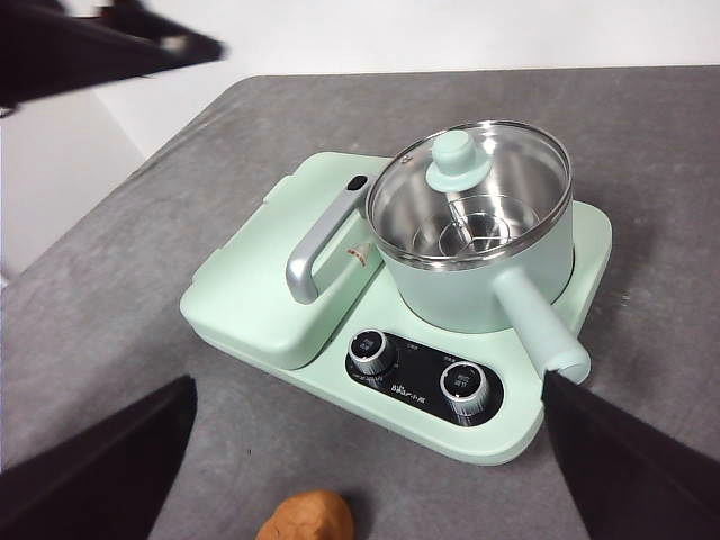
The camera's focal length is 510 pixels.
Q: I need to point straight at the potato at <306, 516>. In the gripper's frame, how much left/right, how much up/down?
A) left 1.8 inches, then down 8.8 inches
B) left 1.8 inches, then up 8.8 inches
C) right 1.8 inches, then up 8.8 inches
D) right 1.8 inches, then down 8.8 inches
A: A) left 1.8 inches, then down 8.8 inches
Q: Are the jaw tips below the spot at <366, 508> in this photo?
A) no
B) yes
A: A) no
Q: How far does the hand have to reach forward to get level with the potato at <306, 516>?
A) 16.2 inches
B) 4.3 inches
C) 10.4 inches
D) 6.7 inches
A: D) 6.7 inches
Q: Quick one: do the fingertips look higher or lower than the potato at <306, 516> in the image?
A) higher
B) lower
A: A) higher
